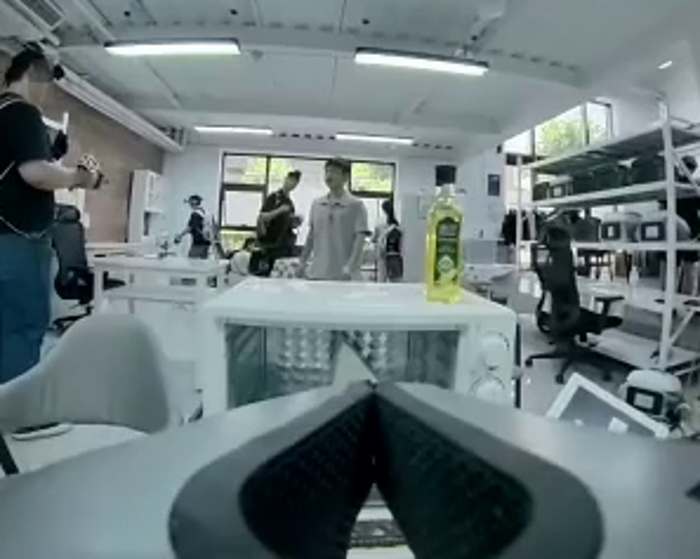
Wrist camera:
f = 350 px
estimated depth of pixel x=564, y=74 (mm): 3002
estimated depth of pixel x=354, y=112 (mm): 4222
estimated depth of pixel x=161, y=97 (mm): 4069
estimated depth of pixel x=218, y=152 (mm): 4534
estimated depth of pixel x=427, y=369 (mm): 626
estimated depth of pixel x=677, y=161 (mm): 1825
